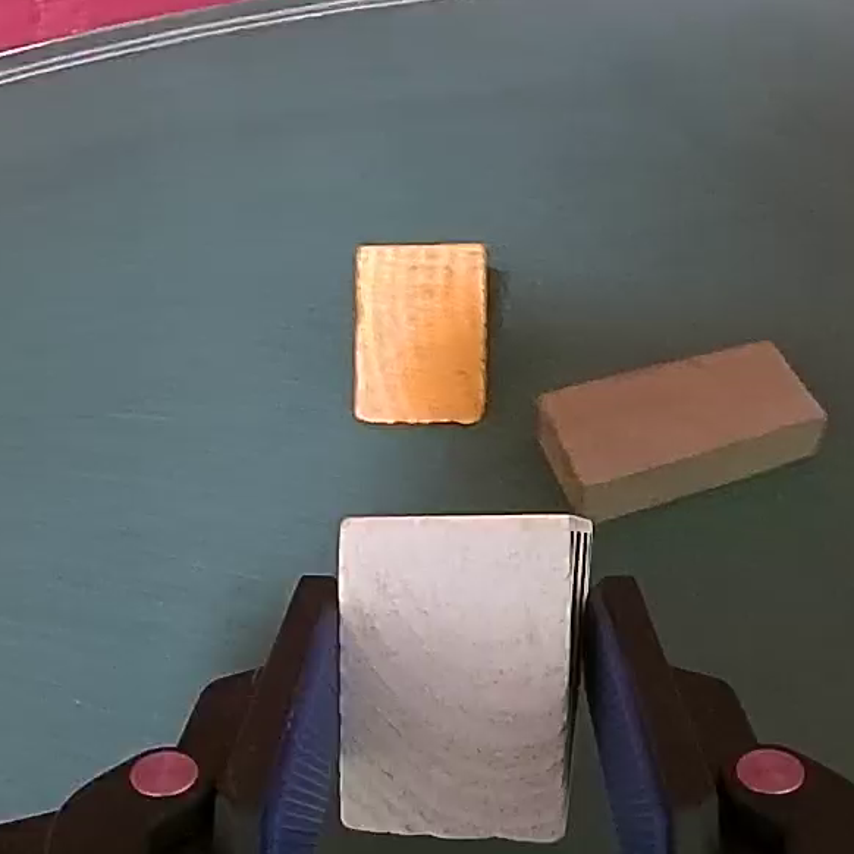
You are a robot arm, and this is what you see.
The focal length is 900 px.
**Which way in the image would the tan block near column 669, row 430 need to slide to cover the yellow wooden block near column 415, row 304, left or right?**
Left

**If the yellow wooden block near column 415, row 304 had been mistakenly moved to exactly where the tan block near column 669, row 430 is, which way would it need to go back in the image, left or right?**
Left

